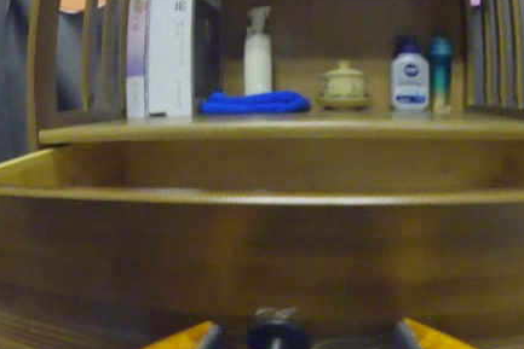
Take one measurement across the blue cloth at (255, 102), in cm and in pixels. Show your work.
Physical size ≈ 14.5 cm
Opposite edges: (203, 103), (309, 101)
Apparent size = √((309 - 203)² + (103 - 101)²) = 106 px
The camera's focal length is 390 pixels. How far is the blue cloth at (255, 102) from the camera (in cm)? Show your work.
Depth = focal length × physical size / apparent size = 390 × 14.5 / 106 = 53.3 cm
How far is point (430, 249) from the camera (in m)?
0.141
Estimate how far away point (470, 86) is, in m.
0.621
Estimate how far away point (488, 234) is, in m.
0.138
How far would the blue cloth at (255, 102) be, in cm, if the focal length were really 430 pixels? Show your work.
Depth = focal length × physical size / apparent size = 430 × 14.5 / 106 = 58.8 cm
